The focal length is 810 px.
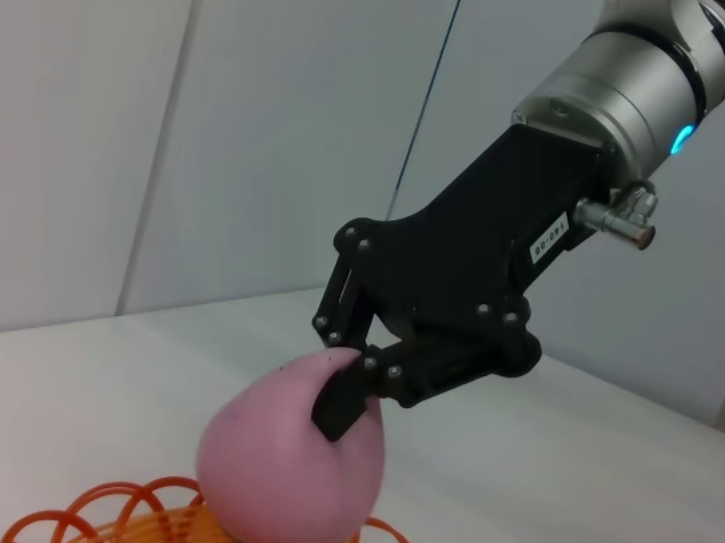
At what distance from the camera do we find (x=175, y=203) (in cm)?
59.9

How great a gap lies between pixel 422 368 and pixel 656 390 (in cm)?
65.9

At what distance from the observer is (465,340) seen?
0.842ft

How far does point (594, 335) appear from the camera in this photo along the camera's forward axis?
0.861 meters

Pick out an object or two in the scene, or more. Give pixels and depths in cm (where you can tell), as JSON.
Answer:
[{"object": "grey wall", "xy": [111, 108], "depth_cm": 51.0}, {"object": "orange wire basket", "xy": [111, 526]}]

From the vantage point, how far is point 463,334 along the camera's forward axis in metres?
0.256

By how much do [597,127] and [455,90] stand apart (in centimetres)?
62.8

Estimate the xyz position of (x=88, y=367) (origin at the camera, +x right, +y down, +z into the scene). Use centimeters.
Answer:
(-16.8, 5.9, 49.6)

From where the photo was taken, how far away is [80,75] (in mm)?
480

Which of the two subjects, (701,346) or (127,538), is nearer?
(127,538)

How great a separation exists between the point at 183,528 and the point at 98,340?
269 millimetres

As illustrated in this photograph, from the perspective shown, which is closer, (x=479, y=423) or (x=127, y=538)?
(x=127, y=538)

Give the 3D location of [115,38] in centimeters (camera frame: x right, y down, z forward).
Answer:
(-15.1, -14.3, 49.2)

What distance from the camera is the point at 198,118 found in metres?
0.584

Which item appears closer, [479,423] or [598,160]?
[598,160]

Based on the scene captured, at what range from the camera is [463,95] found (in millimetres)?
891

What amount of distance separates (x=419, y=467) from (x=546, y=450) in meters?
0.141

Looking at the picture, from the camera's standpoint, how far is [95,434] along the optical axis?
0.425 m
